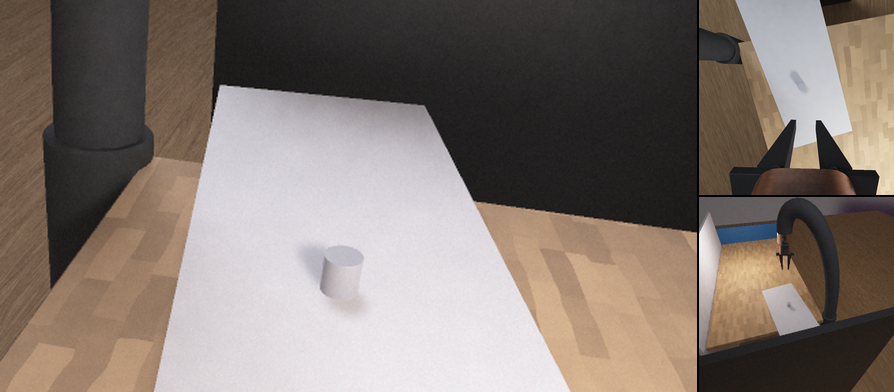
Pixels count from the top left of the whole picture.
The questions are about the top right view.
Guess how far the point at (771, 44) is from the lens.
16 in

At what distance from the camera does the cylinder at pixel (801, 86) appear?
16 in

Give the depth of the point at (770, 143) relative to the camera.
20 in

Give an estimate of the distance between the point at (864, 72) and the point at (770, 143).
17 in

Looking at this photo, what's the depth of the point at (804, 93)?
18 in

